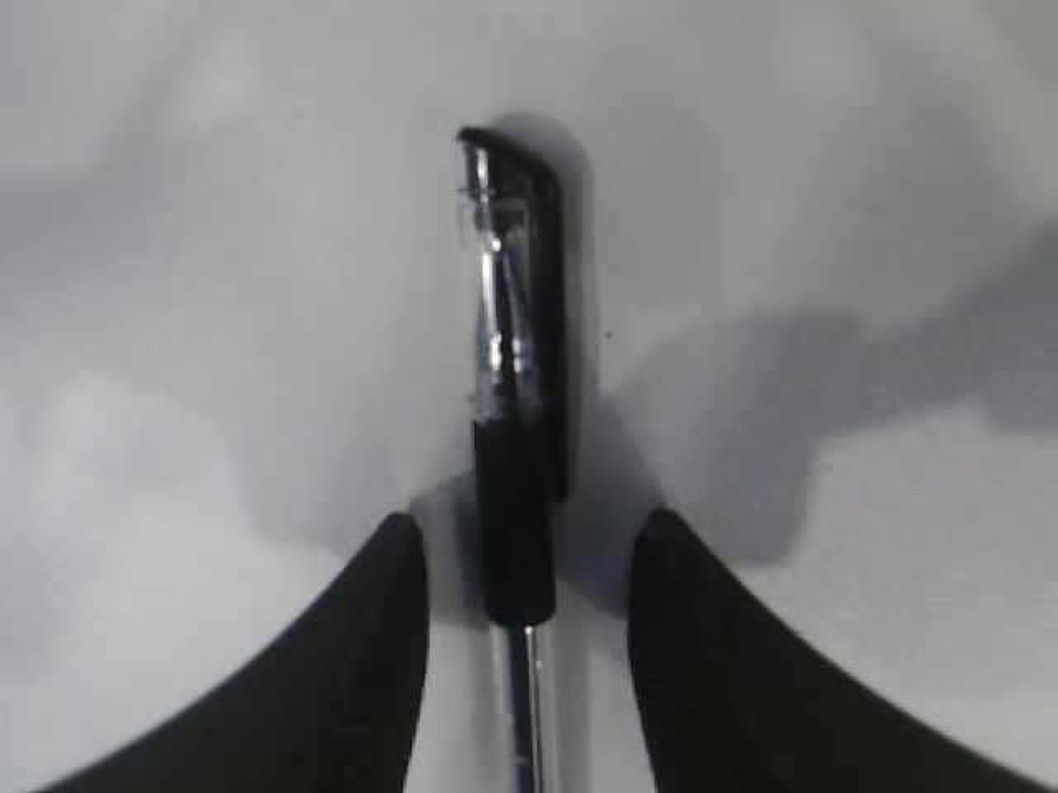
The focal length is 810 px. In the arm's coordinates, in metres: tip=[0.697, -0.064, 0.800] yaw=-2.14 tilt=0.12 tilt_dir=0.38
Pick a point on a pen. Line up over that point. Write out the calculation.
Pen: at (516, 498)
Spot straight below the gripper: (524, 534)
Offset right in the picture ≈ -0.001 m
Offset up in the picture ≈ 0.010 m
Picture right, in the arm's axes = (cos(yaw), sin(yaw)) = (cos(-2.14), sin(-2.14)) = (-0.539, -0.842)
Picture up, in the arm's axes = (-sin(yaw), cos(yaw)) = (0.842, -0.539)
Move = offset right × picture right + offset up × picture up = -0.001 × (-0.539, -0.842) + 0.010 × (0.842, -0.539) = (0.009, -0.005) m
New position = tip + move = (0.697, -0.064) + (0.009, -0.005) = (0.706, -0.069) m
Length of the move = √(0.009² + (-0.005)²) = 0.010 m
Lined up before moving (within 0.02 m)? 0.010 < 0.02, so yes
